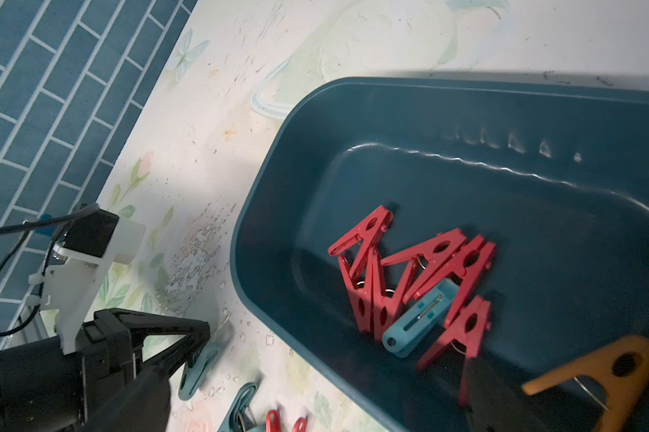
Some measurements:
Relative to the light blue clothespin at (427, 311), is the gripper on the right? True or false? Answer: false
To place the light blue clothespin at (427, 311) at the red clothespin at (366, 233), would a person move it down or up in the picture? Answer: up
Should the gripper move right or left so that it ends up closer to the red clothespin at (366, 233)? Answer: right
